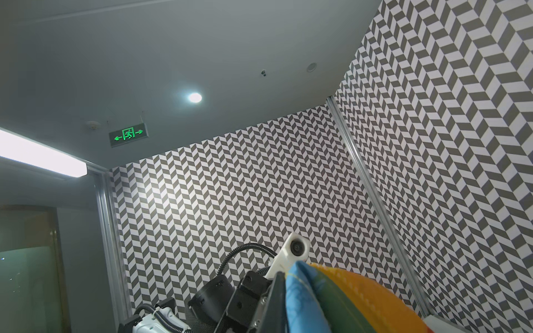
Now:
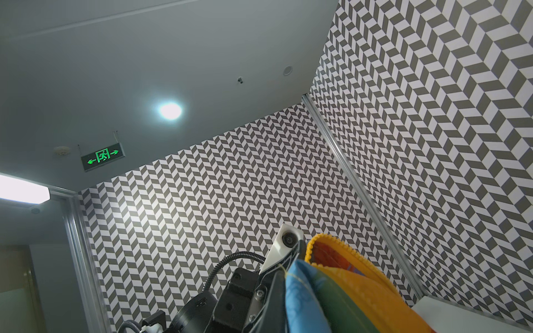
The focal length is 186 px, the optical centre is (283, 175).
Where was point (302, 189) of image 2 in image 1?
[317, 192]
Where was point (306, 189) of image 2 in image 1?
[322, 192]
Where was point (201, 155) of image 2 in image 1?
[223, 147]
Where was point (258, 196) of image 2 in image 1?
[274, 193]
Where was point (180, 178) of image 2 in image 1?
[202, 167]
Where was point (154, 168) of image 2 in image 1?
[178, 155]
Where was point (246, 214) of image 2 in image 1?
[260, 209]
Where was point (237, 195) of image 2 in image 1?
[254, 190]
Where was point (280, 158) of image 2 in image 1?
[298, 158]
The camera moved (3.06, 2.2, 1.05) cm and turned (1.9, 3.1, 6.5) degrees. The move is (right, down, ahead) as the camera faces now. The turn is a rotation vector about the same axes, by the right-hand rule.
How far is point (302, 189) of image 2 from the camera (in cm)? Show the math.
In image 1: (317, 192)
Lens distortion: small
Corrected for the turn = (317, 192) rotated by (-1.9, -3.1, -6.5) degrees = (309, 195)
Parallax in x = 309 - 302 = 7 px, too small to triangulate
Depth by eye: about 78.6 cm
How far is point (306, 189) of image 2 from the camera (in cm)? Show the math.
In image 1: (322, 192)
Lens distortion: small
Corrected for the turn = (322, 192) rotated by (-1.9, -3.1, -6.5) degrees = (314, 194)
Parallax in x = 314 - 306 = 8 px, too small to triangulate
Depth by eye: about 79.0 cm
